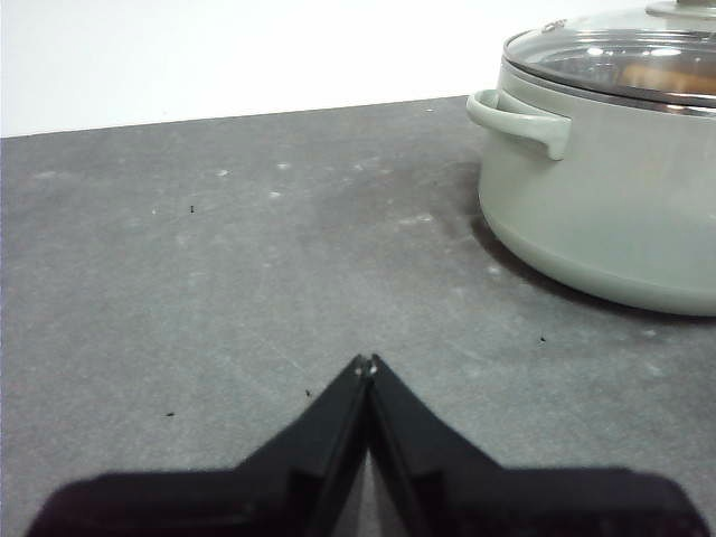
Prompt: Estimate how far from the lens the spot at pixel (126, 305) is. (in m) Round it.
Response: 0.34 m

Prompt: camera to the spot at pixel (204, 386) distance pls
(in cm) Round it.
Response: 28 cm

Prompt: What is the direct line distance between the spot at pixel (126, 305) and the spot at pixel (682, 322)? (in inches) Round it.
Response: 14 in

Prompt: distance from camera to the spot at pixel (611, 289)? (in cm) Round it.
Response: 31 cm

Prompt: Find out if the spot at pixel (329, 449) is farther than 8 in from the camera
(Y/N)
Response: N

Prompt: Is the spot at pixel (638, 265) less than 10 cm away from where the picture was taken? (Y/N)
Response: N

